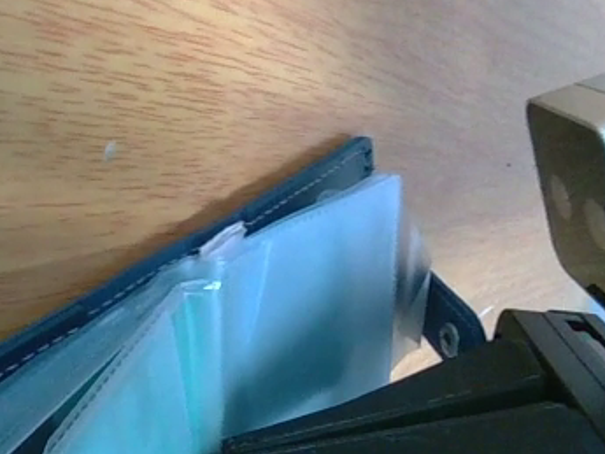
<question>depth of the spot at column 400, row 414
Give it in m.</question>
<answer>0.150 m</answer>
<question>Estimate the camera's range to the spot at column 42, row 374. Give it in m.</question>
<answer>0.101 m</answer>
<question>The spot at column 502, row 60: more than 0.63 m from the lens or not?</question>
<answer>No</answer>
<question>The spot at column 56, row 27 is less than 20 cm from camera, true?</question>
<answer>Yes</answer>
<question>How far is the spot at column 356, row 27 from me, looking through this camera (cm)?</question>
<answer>17.3 cm</answer>
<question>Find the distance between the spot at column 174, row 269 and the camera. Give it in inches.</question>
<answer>5.1 in</answer>
